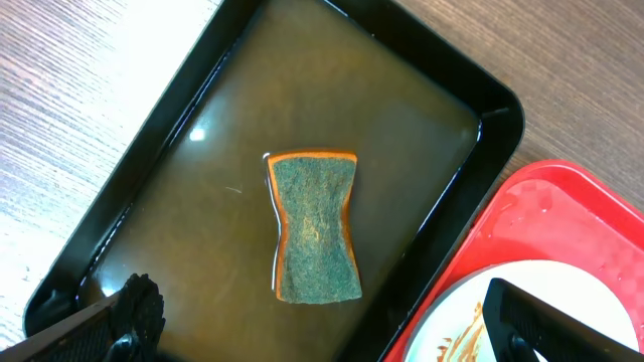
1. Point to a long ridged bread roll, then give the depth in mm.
This photo doesn't show any long ridged bread roll.
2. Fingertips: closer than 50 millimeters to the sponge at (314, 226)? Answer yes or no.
No
